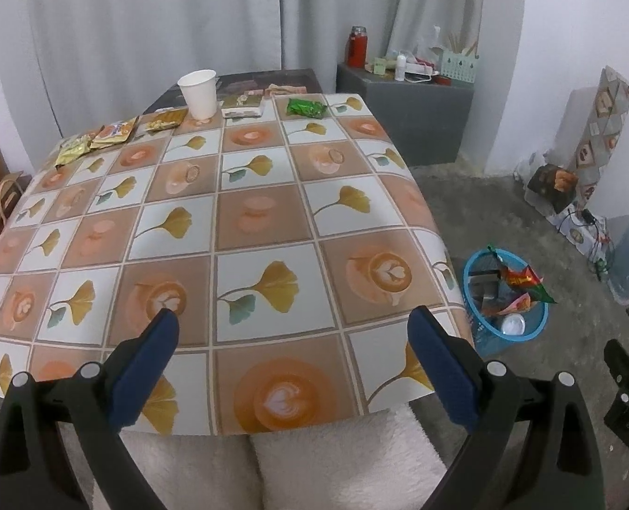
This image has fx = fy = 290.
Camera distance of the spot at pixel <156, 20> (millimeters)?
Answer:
approx. 700 mm
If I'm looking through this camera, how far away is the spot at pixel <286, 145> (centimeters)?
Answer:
approx. 40.1 cm
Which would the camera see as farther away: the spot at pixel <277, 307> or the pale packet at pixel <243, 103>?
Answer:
the pale packet at pixel <243, 103>
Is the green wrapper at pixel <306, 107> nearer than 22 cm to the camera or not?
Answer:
no
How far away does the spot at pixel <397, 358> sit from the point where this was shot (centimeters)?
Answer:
approx. 19.9 cm
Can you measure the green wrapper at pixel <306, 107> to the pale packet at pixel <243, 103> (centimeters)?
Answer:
approx. 11.5 cm
